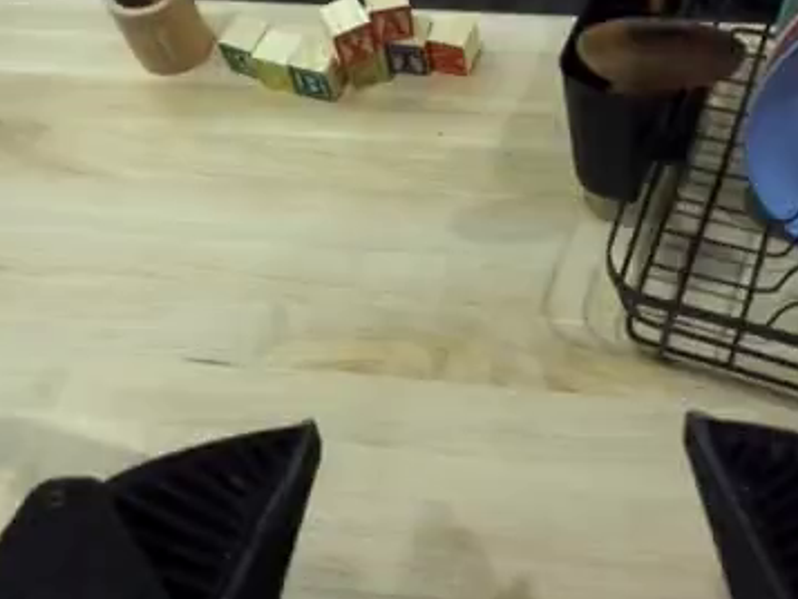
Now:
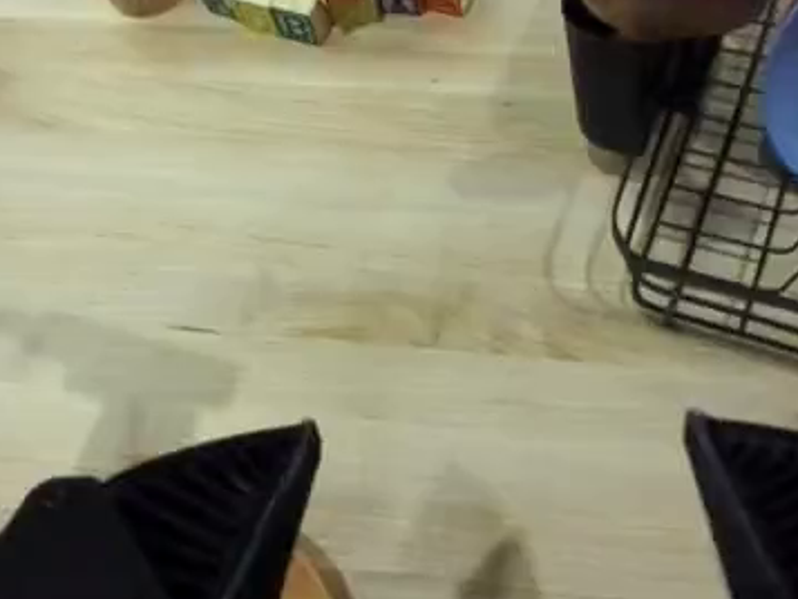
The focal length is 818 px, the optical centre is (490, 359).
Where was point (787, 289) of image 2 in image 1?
[773, 324]
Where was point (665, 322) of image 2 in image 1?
[657, 357]
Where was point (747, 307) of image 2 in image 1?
[735, 339]
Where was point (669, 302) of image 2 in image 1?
[661, 336]
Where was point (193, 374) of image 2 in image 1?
[209, 404]
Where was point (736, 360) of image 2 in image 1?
[726, 393]
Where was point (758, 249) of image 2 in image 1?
[745, 289]
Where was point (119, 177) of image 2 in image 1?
[143, 221]
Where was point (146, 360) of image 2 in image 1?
[164, 391]
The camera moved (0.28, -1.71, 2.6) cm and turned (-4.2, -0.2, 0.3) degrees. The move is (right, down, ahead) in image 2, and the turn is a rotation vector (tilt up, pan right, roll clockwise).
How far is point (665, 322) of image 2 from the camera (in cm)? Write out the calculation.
Match in image 1: (657, 357)
Lens distortion: small
With the camera's turn undone = (657, 357) rotated by (4.2, 0.2, -0.3) degrees = (660, 296)
Parallax in y = 296 - 322 = -26 px
Pixels from centre = 296 - 359 = -63 px
Depth = (focal length * move down - pixels from centre * move ahead) / parallax = (818 * (-1.71) - (-63) * 2.6) / (-26) = (-1398.78 - (-163.8)) / (-26) = -1234.98 / (-26) = 47.5 cm
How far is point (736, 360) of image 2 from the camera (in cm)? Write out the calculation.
Match in image 1: (726, 393)
Lens distortion: small
With the camera's turn undone = (726, 393) rotated by (4.2, 0.2, -0.3) degrees = (729, 332)
Parallax in y = 332 - 360 = -28 px
Pixels from centre = 332 - 359 = -27 px
Depth = (focal length * move down - pixels from centre * move ahead) / parallax = (818 * (-1.71) - (-27) * 2.6) / (-28) = (-1398.78 - (-70.2)) / (-28) = -1328.58 / (-28) = 47.4 cm
